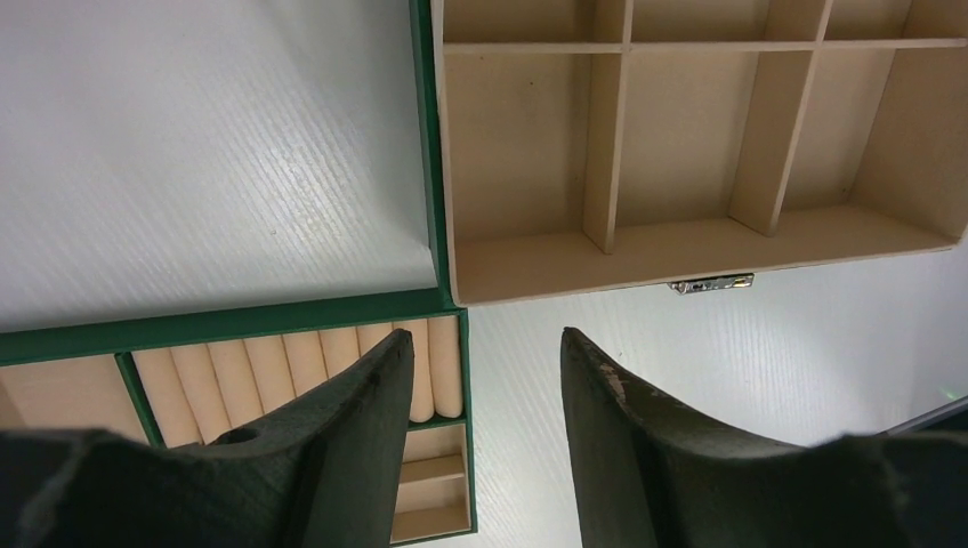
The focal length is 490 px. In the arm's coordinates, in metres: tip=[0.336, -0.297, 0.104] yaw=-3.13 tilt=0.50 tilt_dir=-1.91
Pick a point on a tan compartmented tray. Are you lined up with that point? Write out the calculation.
Tan compartmented tray: at (687, 139)
Where the gripper would land: (467, 285)
Error right in the image ≈ 0.114 m
Error up in the image ≈ 0.042 m
Image right, in the arm's axes = (cos(yaw), sin(yaw)) = (cos(-3.13), sin(-3.13)) = (-1.000, -0.012)
Image up, in the arm's axes = (-sin(yaw), cos(yaw)) = (0.012, -1.000)
Move = error right × image right + error up × image up = 0.114 × (-1.000, -0.012) + 0.042 × (0.012, -1.000) = (-0.113, -0.043) m
New position = tip + move = (0.336, -0.297) + (-0.113, -0.043) = (0.223, -0.340) m
Length of the move = √((-0.113)² + (-0.043)²) = 0.121 m
Lined up (within 0.02 m)? 0.121 ≥ 0.02, so no
